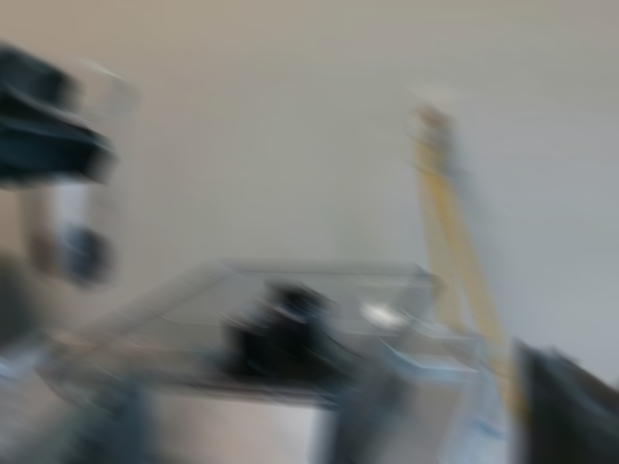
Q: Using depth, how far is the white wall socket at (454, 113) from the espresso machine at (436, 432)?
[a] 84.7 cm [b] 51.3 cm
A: [a]
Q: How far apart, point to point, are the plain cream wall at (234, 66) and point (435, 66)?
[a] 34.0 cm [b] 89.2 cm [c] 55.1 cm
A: [a]
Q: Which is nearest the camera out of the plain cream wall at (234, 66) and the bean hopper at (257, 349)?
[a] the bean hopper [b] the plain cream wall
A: [a]
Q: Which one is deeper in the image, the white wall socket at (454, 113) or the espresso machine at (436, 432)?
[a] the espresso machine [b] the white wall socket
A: [b]
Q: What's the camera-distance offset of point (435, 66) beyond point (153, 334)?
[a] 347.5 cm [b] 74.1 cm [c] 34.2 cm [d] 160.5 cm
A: [b]
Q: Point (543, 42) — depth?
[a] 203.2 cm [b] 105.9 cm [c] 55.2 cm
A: [b]
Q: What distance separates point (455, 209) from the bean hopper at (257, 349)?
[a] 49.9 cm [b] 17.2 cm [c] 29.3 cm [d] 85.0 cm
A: [d]
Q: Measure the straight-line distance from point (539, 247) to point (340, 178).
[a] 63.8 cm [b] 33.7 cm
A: [b]
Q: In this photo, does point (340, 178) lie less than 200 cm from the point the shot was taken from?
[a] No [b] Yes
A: [b]
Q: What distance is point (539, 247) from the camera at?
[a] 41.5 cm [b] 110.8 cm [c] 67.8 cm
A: [b]
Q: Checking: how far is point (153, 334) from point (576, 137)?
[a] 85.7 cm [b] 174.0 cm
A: [a]
